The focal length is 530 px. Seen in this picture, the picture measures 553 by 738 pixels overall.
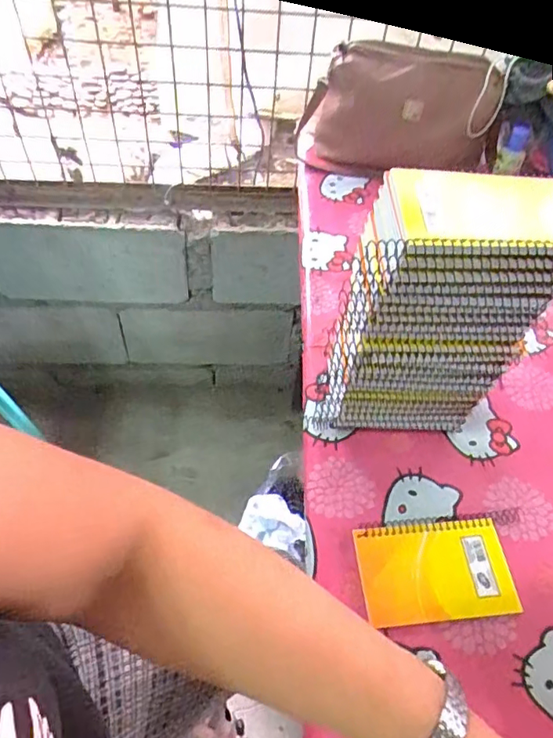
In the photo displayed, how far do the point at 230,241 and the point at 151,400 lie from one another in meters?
0.49

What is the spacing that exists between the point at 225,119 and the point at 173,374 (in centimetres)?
61.3

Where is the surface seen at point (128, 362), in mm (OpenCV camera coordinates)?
(-366, -16, 1317)

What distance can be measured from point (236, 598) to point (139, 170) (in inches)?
86.33

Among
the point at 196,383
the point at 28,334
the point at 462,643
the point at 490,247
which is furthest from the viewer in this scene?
the point at 196,383

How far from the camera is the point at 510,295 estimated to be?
15.14 inches

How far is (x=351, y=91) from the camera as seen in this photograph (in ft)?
2.46

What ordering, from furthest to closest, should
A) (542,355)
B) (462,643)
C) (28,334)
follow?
(28,334) → (542,355) → (462,643)

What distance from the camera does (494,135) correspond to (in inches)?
31.86

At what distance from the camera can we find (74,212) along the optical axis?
1014 millimetres

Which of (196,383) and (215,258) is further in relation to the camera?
(196,383)

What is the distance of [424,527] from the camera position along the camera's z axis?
0.48 metres

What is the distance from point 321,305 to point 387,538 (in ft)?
0.95

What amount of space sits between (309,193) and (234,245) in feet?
1.02

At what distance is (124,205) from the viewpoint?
1.02 meters

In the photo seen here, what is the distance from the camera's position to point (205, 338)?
1.28 m

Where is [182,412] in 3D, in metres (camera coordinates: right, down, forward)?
(-0.241, 0.111, 1.357)

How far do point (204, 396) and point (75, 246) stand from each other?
1.621 feet

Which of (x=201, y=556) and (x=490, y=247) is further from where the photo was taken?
(x=490, y=247)

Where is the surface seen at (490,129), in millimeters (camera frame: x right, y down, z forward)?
(316, -353, 784)

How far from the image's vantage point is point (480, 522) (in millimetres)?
489

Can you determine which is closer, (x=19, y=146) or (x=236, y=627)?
(x=236, y=627)

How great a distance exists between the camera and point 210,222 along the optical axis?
106.9cm
